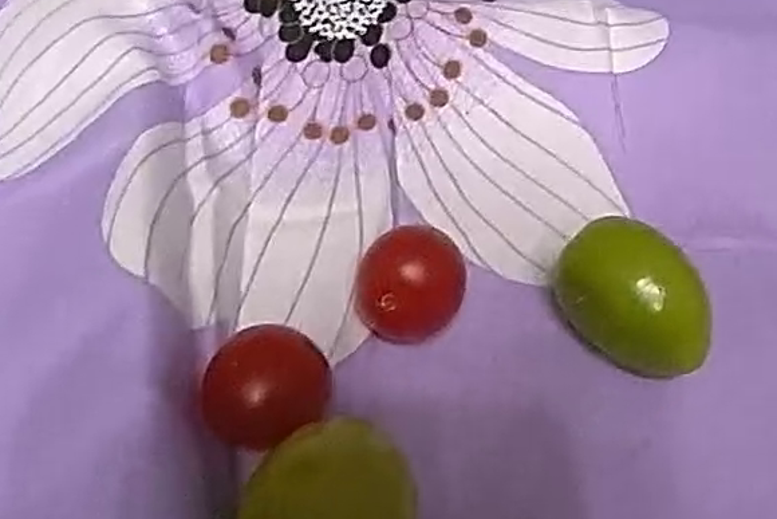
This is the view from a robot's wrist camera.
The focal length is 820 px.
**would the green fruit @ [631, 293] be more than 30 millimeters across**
Yes

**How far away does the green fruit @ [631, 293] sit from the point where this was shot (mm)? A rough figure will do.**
199 millimeters

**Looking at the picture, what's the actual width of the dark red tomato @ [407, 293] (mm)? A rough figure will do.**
26 millimeters

